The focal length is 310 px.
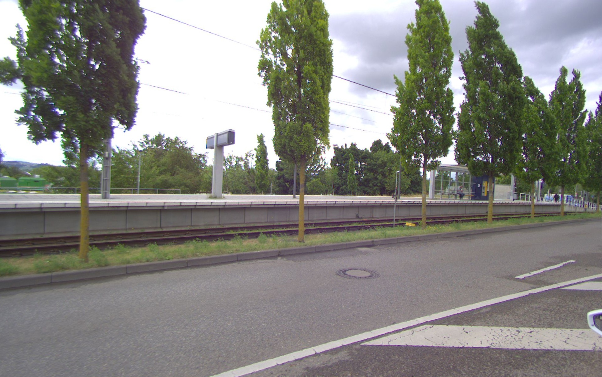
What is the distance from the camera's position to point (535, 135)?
17868 mm

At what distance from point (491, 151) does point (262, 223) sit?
37.3ft

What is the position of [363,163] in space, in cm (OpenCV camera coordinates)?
(1017, -437, 5245)

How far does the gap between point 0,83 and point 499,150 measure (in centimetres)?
1719

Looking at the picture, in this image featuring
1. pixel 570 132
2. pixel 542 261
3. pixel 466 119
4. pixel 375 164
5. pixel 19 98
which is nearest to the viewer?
pixel 19 98

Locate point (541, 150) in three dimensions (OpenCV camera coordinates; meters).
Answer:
(14.07, -2.25, 18.23)

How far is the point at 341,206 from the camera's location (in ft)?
57.9

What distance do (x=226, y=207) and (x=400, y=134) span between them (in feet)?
26.4

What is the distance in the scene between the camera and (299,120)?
28.2 feet

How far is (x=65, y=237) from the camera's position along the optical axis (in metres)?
9.65

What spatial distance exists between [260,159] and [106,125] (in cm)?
2667

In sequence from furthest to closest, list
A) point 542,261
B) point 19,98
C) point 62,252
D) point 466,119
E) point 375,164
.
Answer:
1. point 375,164
2. point 466,119
3. point 62,252
4. point 542,261
5. point 19,98

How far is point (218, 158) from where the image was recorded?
1588 cm

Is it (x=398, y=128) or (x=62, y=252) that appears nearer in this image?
(x=62, y=252)

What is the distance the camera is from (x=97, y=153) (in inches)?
271

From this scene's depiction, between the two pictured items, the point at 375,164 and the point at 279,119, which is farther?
the point at 375,164

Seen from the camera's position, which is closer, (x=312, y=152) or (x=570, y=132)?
(x=312, y=152)

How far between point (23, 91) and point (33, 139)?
820 millimetres

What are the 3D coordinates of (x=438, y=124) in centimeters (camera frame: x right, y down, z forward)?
(560, -265, 1279)

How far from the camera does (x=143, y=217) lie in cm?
1206

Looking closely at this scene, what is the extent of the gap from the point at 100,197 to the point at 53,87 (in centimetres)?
741

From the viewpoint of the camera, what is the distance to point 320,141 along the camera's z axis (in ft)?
29.3

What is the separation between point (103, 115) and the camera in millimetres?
5864
